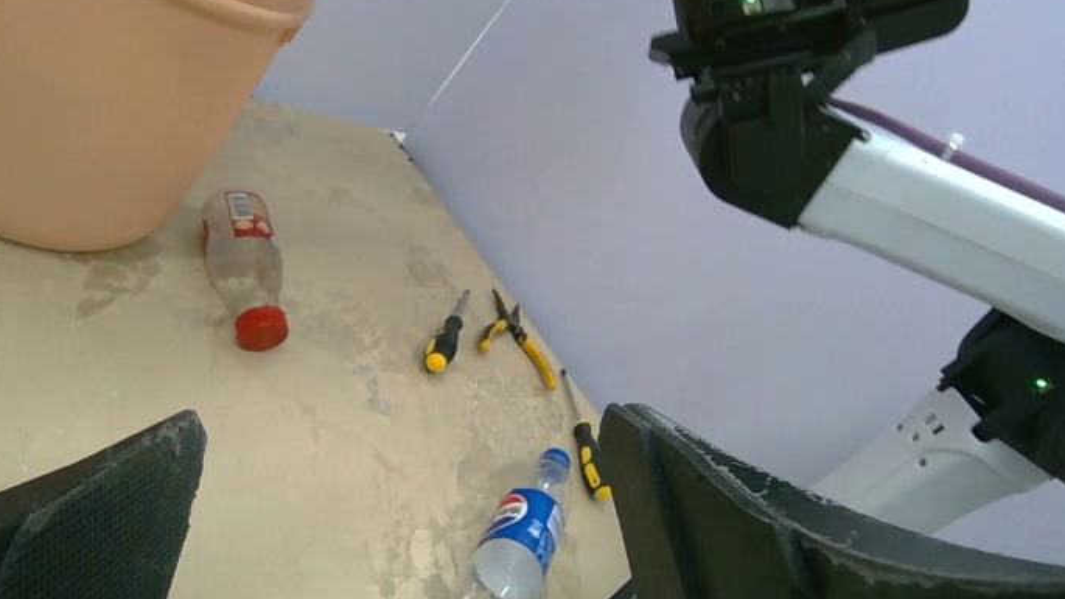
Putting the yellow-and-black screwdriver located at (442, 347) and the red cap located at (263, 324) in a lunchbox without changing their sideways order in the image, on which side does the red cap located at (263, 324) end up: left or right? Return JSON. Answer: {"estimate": "left"}
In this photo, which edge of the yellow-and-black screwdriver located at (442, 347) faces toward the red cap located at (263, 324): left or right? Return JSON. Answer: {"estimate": "left"}
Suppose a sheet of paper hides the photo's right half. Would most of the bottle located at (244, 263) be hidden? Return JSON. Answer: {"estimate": "no"}
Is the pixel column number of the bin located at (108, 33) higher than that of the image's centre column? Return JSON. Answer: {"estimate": "no"}
